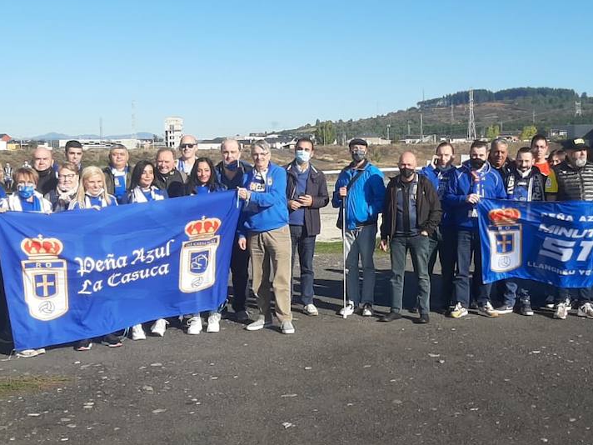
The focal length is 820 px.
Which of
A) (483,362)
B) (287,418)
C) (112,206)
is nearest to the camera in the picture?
(287,418)

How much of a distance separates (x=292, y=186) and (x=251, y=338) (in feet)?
6.49

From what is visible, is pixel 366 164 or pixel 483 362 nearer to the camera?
pixel 483 362

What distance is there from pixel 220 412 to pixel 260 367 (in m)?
1.34

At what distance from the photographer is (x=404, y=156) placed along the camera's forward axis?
9635mm

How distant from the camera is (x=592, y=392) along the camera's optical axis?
21.8 ft

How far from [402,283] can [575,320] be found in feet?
6.76

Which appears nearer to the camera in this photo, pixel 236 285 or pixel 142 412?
pixel 142 412

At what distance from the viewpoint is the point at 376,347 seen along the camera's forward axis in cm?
845

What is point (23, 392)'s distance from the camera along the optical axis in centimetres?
726

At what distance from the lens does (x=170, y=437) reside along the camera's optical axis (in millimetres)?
5991

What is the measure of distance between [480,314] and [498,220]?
1170 millimetres

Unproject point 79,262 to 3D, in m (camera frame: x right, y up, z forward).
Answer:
(-2.24, -0.41, 8.81)

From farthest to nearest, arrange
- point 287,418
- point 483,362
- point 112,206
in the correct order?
point 112,206 > point 483,362 > point 287,418

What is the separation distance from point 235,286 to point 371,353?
8.55ft

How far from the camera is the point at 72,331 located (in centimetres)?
875

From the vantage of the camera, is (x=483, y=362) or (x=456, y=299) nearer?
(x=483, y=362)

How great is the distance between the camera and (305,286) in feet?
34.1

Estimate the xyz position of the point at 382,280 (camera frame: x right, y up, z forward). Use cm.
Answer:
(132, -88, 1253)

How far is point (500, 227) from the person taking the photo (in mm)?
9920

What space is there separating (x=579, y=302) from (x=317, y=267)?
5101 millimetres

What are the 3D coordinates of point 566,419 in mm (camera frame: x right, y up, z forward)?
(2018, -1473, 6027)

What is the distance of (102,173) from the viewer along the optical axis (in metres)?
9.43
